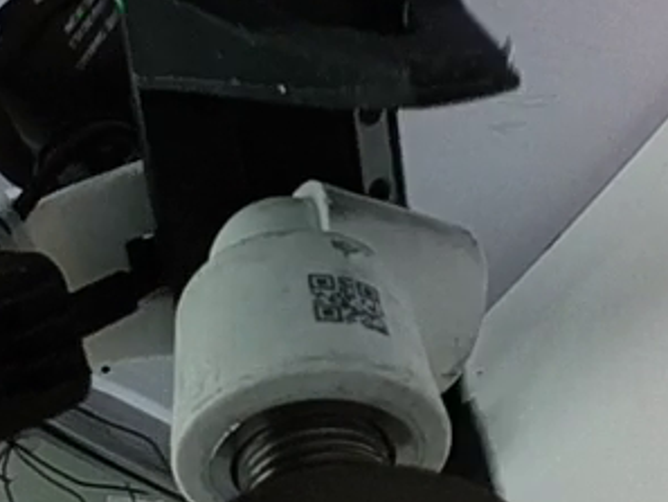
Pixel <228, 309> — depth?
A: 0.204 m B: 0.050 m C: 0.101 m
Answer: C
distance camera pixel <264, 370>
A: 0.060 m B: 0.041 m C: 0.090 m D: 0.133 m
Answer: C
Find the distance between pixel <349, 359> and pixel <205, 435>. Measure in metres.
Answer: 0.020 m
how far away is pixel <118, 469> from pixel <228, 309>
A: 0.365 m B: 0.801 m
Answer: B
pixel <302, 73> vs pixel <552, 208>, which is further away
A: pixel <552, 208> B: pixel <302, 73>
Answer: A
